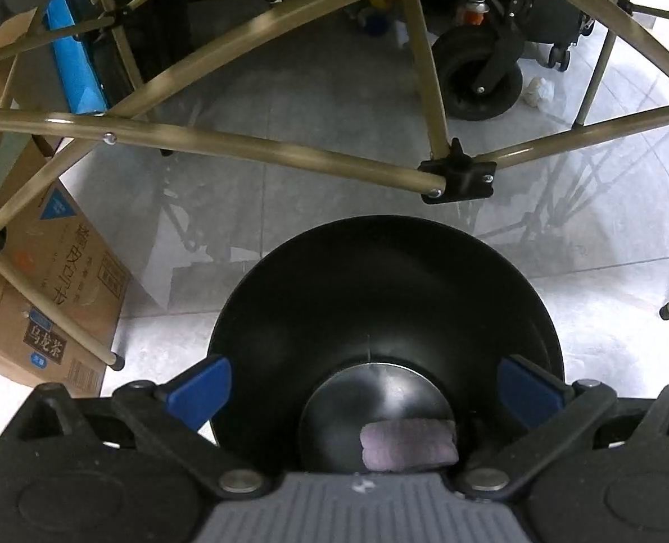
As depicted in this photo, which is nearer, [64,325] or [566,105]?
[64,325]

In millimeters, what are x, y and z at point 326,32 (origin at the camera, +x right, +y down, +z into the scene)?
(-30, -607, 947)

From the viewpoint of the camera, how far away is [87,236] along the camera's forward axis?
0.49m

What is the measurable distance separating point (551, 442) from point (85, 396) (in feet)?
1.88

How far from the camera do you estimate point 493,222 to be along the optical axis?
0.61 meters

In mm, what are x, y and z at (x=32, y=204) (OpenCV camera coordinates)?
(-338, -70, 374)

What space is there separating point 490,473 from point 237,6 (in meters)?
1.30

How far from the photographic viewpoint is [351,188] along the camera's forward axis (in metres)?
0.67

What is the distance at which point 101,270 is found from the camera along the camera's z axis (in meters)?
0.53

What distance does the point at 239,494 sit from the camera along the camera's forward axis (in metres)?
0.06

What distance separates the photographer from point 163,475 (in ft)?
0.19

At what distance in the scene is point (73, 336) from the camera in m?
0.43

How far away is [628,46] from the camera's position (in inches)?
36.46

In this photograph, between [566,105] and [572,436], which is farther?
[566,105]

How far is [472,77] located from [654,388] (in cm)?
60.1

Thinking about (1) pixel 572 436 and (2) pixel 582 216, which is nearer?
(1) pixel 572 436

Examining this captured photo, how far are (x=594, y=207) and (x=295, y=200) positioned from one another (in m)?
0.51

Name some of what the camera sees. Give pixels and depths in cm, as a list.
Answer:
- wheeled cart [474, 76]: 66.6 cm
- cardboard box [68, 268]: 45.0 cm
- black round trash bin [384, 305]: 35.5 cm
